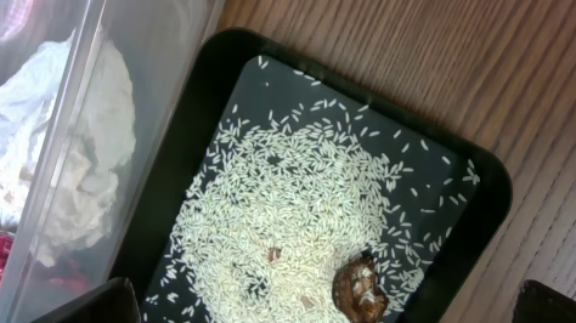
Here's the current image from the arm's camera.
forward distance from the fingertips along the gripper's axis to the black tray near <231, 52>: 0.174 m.
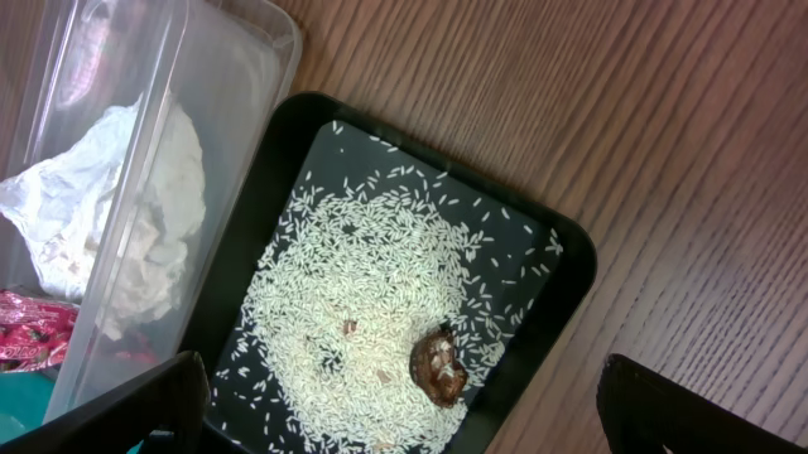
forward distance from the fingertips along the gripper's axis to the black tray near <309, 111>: 0.173 m.
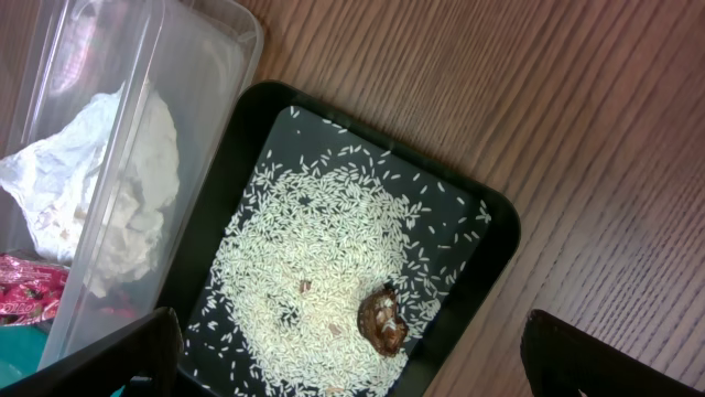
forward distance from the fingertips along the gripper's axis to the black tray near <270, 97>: 0.173 m.
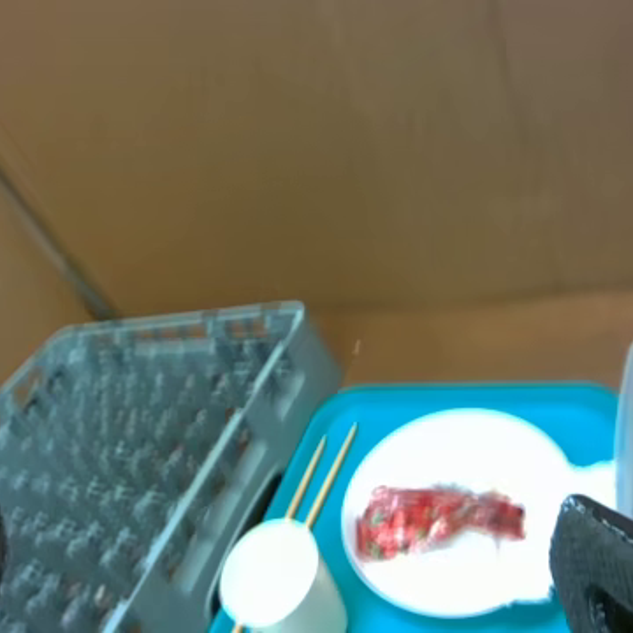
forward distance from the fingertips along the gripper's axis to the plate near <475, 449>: 0.327 m.
